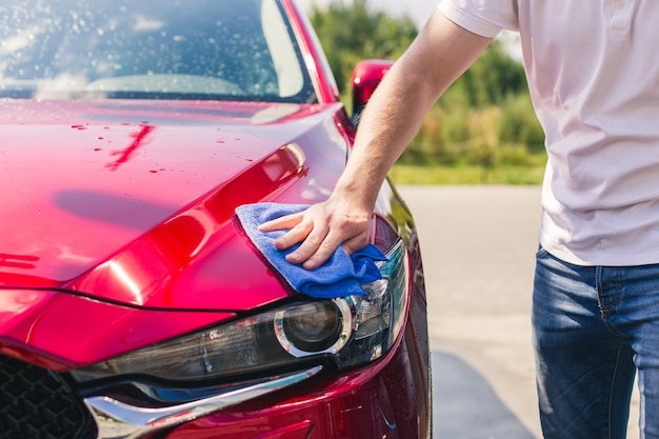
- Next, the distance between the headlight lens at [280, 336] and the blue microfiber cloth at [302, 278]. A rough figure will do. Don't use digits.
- Ten centimetres.
